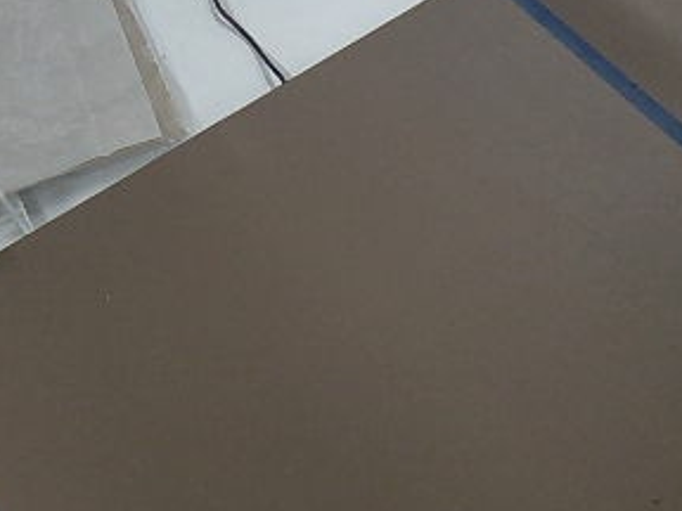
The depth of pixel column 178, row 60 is 83.0 cm.
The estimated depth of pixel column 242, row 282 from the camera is 58.0 cm.
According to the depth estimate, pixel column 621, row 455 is 49.2 cm from the camera.
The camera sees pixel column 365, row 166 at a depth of 61.0 cm.
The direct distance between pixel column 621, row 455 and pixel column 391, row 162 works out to 20.8 cm.
